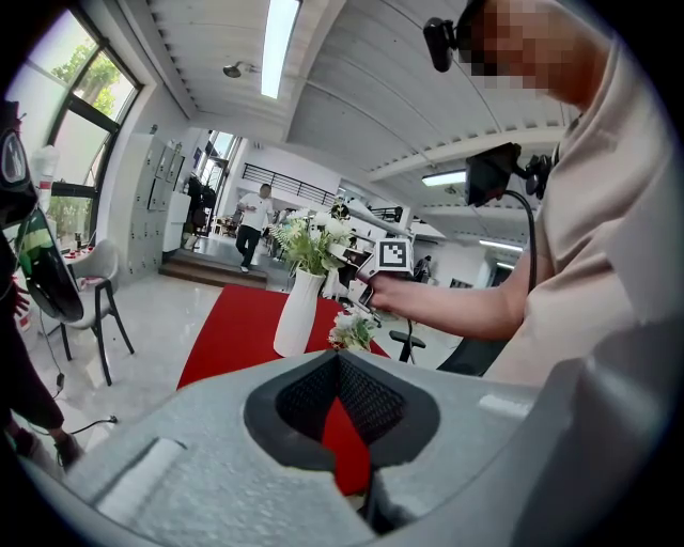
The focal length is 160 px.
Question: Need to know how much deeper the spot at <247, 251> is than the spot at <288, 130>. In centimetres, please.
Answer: 66.5 cm

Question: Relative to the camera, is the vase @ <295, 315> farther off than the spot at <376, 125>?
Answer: No

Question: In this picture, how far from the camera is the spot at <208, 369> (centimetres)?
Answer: 27.4 cm

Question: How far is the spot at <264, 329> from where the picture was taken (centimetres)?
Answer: 50.0 cm

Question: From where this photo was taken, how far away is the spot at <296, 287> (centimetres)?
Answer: 38.4 cm

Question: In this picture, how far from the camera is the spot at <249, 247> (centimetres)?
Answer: 272.4 cm

